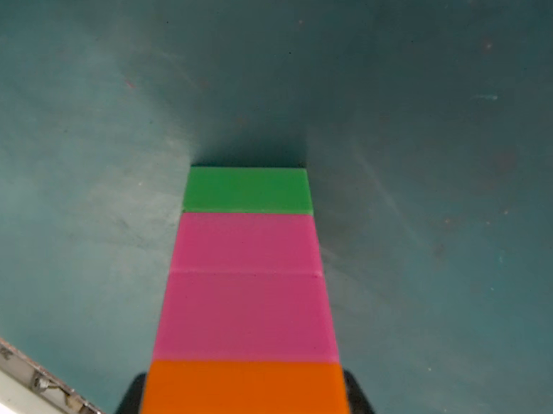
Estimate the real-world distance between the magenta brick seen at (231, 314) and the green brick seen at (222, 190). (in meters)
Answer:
roughly 0.038 m
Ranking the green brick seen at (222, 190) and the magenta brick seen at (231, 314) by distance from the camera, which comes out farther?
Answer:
the green brick
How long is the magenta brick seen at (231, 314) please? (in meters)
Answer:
roughly 0.029 m
